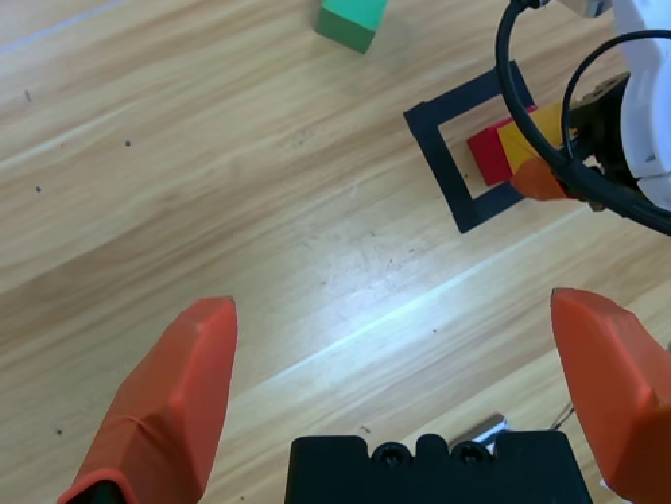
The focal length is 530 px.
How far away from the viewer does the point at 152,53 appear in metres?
0.384

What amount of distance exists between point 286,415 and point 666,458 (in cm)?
32.8

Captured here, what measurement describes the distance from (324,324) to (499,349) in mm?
142

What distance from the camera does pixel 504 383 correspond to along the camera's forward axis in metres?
0.412

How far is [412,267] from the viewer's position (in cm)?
40.5

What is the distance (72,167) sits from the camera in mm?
375

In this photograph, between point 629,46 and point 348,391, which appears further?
point 348,391

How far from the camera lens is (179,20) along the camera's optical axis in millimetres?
387

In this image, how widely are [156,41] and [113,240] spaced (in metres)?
0.143

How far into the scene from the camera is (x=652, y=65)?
221 millimetres

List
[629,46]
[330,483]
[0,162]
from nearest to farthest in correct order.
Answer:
[330,483], [629,46], [0,162]

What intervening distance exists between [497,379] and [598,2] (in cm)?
27.7

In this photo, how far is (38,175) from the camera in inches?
14.66

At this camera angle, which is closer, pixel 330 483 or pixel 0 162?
pixel 330 483

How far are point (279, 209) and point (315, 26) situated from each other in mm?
137

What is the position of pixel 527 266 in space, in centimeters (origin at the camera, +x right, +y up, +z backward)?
(15.4, -1.1, -41.7)

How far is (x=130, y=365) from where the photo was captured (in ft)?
1.235

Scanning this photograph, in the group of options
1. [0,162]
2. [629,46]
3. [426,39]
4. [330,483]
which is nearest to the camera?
[330,483]

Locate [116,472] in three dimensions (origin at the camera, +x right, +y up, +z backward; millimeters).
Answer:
(-34, -35, -82)

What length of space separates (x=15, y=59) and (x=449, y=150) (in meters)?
0.309

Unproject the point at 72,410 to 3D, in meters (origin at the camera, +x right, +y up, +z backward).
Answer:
(-0.183, -0.111, -0.371)

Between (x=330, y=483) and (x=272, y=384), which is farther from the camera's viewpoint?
(x=272, y=384)

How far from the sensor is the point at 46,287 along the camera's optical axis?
0.371 meters
